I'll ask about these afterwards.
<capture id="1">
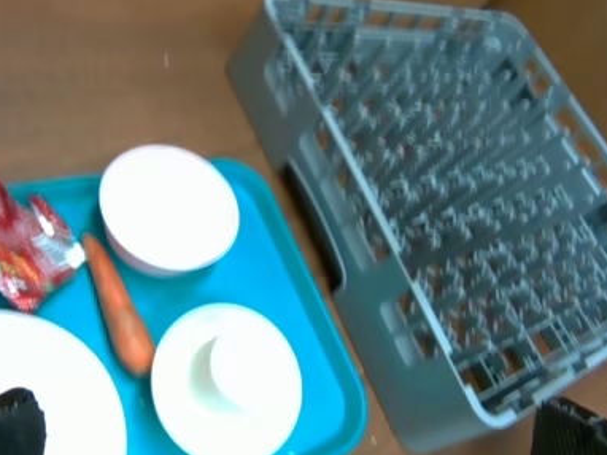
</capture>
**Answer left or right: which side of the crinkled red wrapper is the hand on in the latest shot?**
right

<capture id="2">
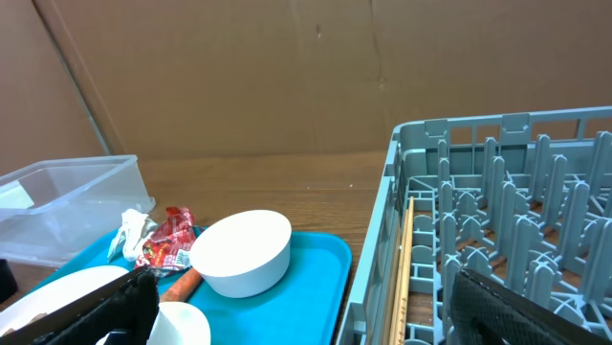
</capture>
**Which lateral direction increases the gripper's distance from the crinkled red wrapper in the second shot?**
right

